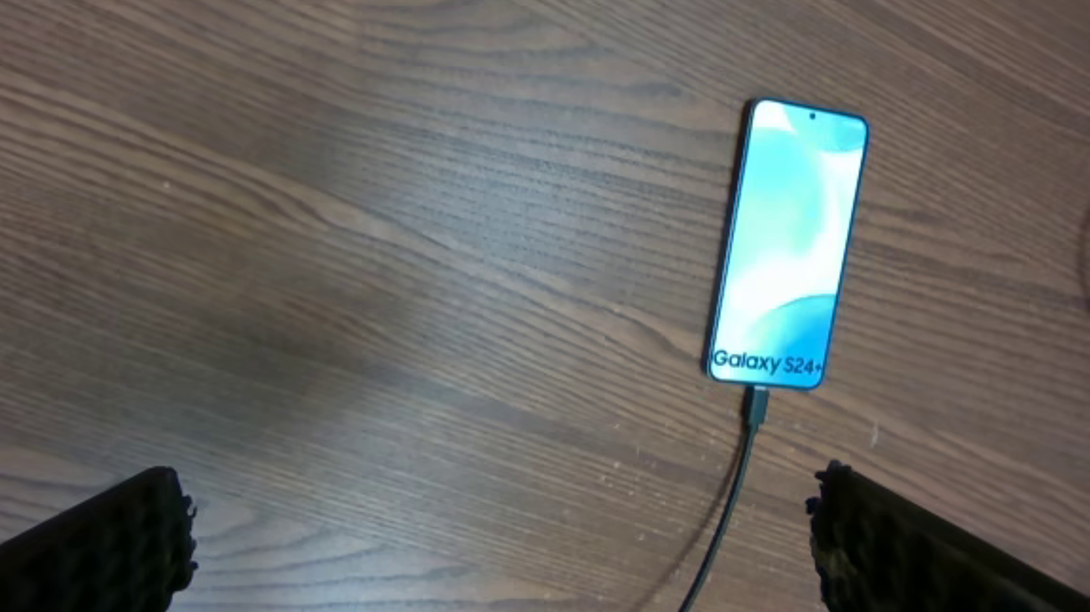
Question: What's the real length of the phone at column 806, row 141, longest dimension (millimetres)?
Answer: It comes to about 156 millimetres.

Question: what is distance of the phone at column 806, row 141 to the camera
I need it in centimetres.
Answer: About 33.6 centimetres.

